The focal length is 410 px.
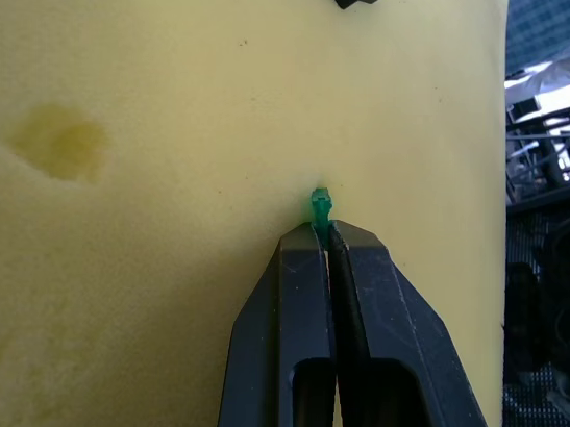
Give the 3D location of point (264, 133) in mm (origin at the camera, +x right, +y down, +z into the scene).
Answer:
(-5, -19, 97)

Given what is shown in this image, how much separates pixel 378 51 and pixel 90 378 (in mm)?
141

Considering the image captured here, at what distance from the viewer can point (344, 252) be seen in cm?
8.0

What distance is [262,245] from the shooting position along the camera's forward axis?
0.299 feet

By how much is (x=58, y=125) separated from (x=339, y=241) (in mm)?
56

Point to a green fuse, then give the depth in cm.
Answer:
(320, 204), 10.0 cm

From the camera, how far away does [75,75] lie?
0.068 metres

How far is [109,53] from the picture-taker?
0.242 feet

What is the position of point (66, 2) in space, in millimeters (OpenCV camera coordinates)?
(-38, -37, 69)

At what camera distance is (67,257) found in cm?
6.3

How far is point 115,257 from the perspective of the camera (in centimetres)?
6.8

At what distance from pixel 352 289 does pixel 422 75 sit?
142 mm

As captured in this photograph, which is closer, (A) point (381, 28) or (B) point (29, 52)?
(B) point (29, 52)

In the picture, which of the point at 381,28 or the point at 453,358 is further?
the point at 381,28

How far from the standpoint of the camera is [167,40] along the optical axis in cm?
8.3

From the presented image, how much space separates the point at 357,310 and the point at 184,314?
1.23 inches

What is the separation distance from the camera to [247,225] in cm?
8.9
